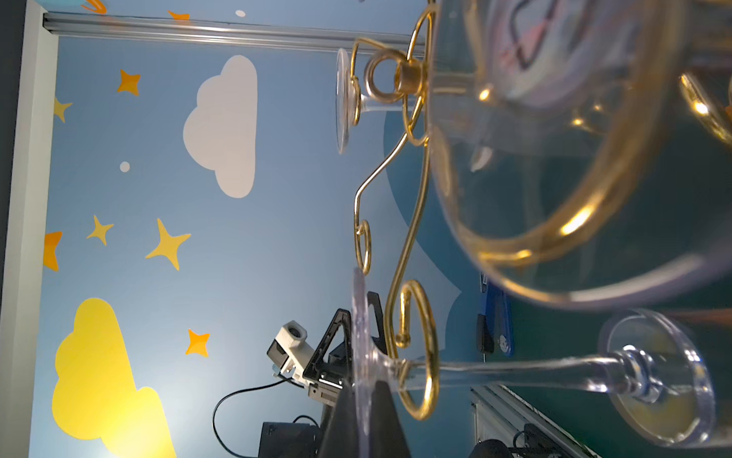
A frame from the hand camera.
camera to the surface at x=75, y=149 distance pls ~0.710 meters.
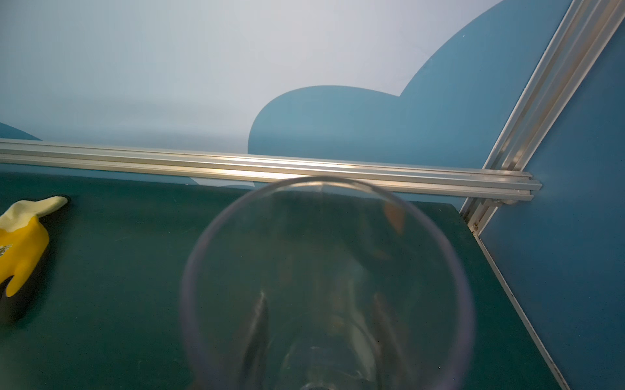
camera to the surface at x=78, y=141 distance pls ~0.425 meters.
